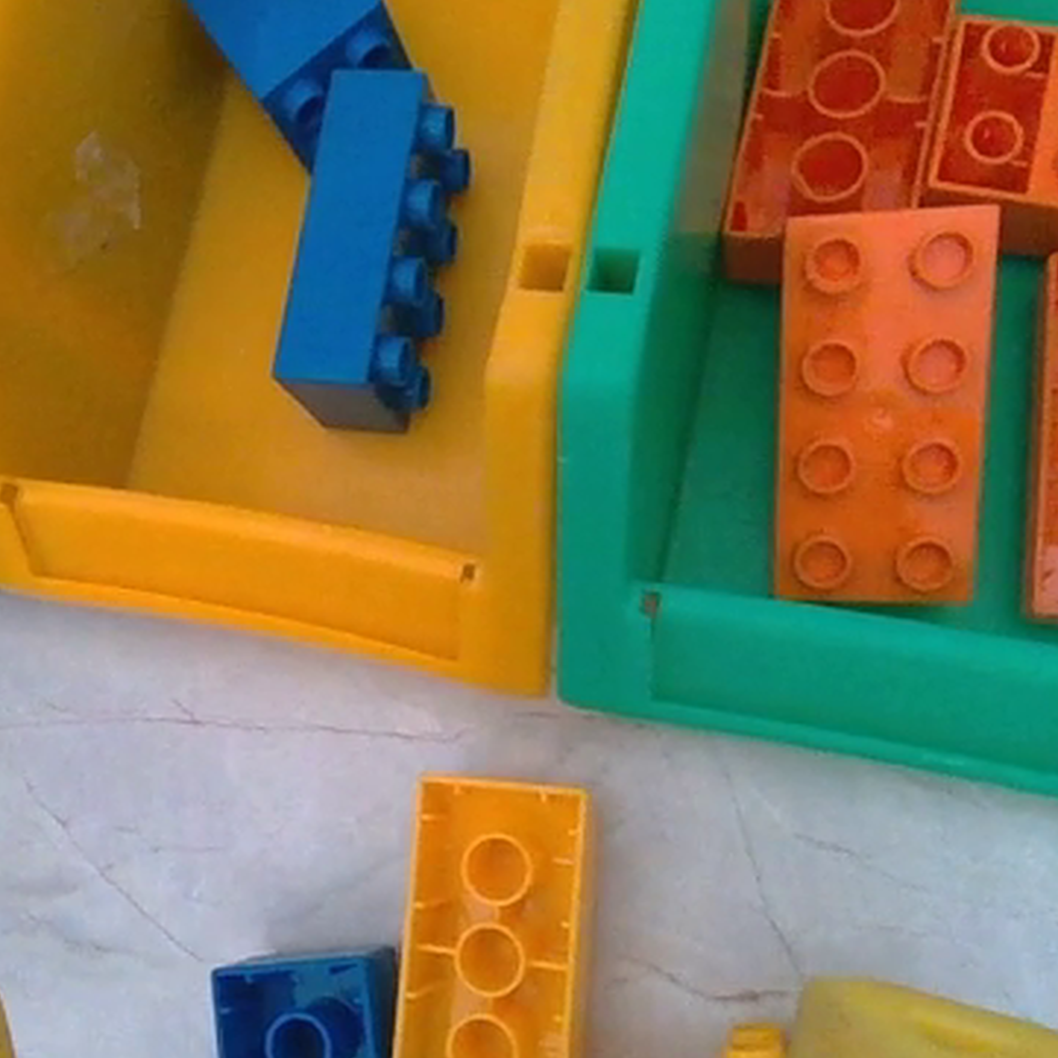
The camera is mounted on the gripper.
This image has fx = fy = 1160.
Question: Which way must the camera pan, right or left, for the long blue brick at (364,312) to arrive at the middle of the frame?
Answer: Left.

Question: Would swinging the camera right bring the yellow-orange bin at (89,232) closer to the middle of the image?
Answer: No.

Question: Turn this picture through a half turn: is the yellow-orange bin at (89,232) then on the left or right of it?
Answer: Right.

